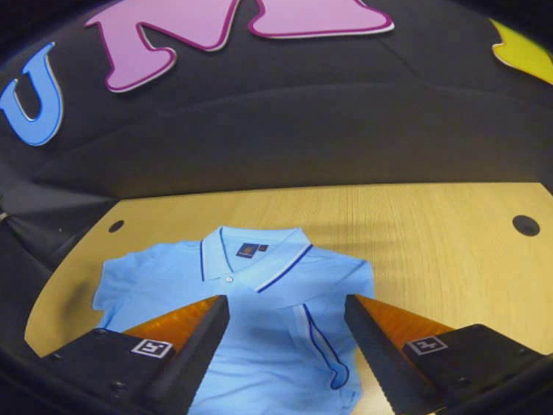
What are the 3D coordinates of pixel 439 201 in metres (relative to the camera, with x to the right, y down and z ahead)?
(0.284, -0.012, 0.342)

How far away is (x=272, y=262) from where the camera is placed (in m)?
0.324

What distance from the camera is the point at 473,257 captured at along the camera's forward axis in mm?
239

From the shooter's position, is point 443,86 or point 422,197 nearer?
point 443,86

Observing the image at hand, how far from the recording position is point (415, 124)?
11.18 inches

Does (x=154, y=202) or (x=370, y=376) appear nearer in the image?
(x=370, y=376)

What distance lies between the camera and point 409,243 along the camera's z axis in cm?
29.6

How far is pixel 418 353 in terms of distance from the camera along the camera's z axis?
0.196ft

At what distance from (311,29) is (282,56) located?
0.055m

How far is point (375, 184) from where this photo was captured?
0.421m

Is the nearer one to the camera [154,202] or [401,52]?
[401,52]

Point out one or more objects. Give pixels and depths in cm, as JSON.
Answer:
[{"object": "wooden tabletop", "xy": [460, 268], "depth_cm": 23.5}]

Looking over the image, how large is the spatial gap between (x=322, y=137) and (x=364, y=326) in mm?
310

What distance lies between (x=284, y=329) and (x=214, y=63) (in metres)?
0.383

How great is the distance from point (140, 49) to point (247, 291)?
41.1 cm

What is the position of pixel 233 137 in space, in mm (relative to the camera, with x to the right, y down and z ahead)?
(-72, -130, 371)

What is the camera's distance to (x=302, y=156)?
38.9 centimetres

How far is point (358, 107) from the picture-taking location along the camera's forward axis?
28.4cm
